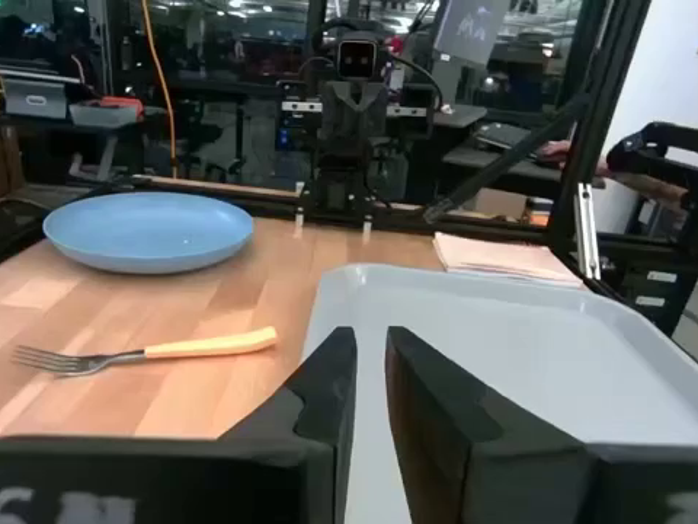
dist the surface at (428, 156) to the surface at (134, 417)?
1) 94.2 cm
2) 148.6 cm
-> 1
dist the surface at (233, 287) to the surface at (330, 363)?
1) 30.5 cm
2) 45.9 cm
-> 2
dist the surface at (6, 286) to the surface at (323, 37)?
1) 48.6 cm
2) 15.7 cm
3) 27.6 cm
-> 1
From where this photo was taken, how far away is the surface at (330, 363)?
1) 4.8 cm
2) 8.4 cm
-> 2
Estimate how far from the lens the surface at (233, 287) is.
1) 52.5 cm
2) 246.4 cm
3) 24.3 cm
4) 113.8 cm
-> 1
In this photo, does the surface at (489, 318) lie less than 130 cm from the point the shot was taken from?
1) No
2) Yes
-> 2
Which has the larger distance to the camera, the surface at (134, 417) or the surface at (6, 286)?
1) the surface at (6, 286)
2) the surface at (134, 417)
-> 1
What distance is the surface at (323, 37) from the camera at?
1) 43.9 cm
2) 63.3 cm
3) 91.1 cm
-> 2
